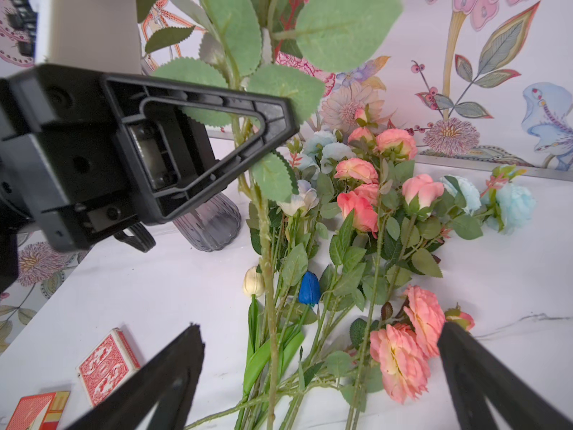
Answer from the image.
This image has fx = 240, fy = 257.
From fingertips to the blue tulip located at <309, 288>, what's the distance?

0.256 m

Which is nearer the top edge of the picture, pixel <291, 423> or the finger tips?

the finger tips

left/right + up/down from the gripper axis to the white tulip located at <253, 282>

left by 0.104 m and down by 0.176 m

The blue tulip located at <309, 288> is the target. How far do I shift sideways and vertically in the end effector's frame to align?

left by 0.016 m and down by 0.164 m

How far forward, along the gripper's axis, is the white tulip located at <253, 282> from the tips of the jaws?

0.219 m

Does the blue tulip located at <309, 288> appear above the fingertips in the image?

yes

